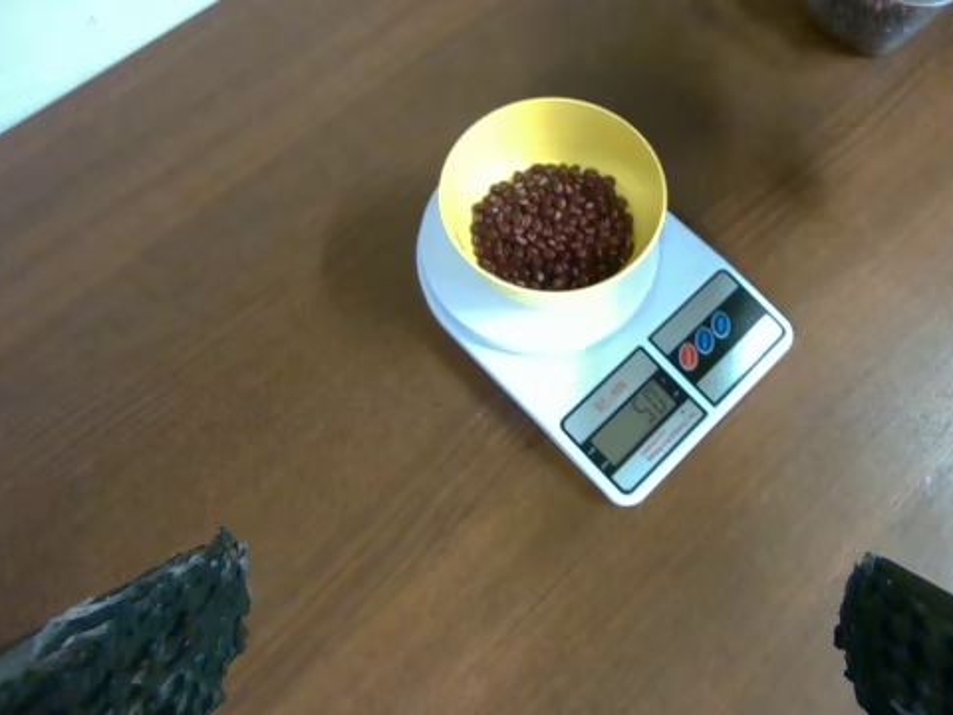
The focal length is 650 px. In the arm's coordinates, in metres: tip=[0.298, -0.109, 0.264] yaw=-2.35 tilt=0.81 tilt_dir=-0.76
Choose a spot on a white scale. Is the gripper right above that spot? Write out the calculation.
White scale: at (626, 374)
Going straight down, the gripper lands at: (560, 595)
Gap right in the picture ≈ 0.038 m
Gap up in the picture ≈ 0.120 m
Picture right, in the arm's axes = (cos(yaw), sin(yaw)) = (cos(-2.35), sin(-2.35)) = (-0.703, -0.711)
Picture up, in the arm's axes = (-sin(yaw), cos(yaw)) = (0.711, -0.703)
Move = gap right × picture right + gap up × picture up = 0.038 × (-0.703, -0.711) + 0.120 × (0.711, -0.703) = (0.059, -0.111) m
New position = tip + move = (0.298, -0.109) + (0.059, -0.111) = (0.357, -0.220) m
Distance to move = √(0.059² + (-0.111)²) = 0.126 m
Lined up (within 0.02 m)? 0.126 ≥ 0.02, so no
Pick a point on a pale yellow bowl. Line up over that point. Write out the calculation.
Pale yellow bowl: at (546, 130)
Going straight down, the gripper lands at: (560, 595)
Gap right in the picture ≈ -0.009 m
Gap up in the picture ≈ 0.251 m
Picture right, in the arm's axes = (cos(yaw), sin(yaw)) = (cos(-2.35), sin(-2.35)) = (-0.703, -0.711)
Picture up, in the arm's axes = (-sin(yaw), cos(yaw)) = (0.711, -0.703)
Move = gap right × picture right + gap up × picture up = -0.009 × (-0.703, -0.711) + 0.251 × (0.711, -0.703) = (0.185, -0.170) m
New position = tip + move = (0.298, -0.109) + (0.185, -0.170) = (0.483, -0.279) m
Distance to move = √(0.185² + (-0.170)²) = 0.251 m
Lined up before moving (within 0.02 m)? 0.251 ≥ 0.02, so no
